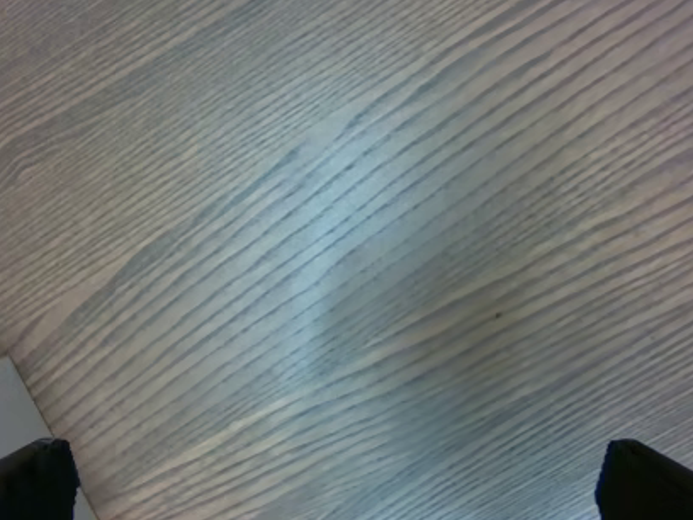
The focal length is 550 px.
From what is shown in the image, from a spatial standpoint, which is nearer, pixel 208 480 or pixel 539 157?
pixel 539 157

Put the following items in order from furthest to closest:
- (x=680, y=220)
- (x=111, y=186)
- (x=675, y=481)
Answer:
(x=111, y=186) > (x=680, y=220) > (x=675, y=481)

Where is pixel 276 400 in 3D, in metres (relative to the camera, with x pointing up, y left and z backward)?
(-0.084, 0.042, -0.326)

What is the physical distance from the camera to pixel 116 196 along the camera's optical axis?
0.331 metres

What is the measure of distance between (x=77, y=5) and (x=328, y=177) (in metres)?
0.187

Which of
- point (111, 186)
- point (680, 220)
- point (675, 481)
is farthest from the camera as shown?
point (111, 186)

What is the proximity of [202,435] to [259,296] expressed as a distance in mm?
93

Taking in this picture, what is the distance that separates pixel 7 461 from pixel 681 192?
0.332 metres

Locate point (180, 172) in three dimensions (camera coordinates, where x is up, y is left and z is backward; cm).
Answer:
(5.2, 9.9, -32.7)

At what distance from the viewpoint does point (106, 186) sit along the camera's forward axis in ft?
1.086

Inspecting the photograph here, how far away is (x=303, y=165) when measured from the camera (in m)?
0.321

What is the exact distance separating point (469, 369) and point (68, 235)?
255 millimetres

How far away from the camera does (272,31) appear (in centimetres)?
32.1

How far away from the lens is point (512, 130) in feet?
1.022

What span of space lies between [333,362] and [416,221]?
0.095 metres

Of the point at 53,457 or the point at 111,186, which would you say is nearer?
the point at 53,457

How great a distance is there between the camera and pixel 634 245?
1.012ft

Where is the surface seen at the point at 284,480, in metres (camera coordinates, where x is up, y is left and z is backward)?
(-0.132, 0.038, -0.327)

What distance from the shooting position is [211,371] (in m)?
0.329

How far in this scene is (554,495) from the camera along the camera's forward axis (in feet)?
1.035

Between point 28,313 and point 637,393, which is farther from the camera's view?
point 28,313

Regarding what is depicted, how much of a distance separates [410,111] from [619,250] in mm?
140

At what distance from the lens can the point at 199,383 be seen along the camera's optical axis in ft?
1.082
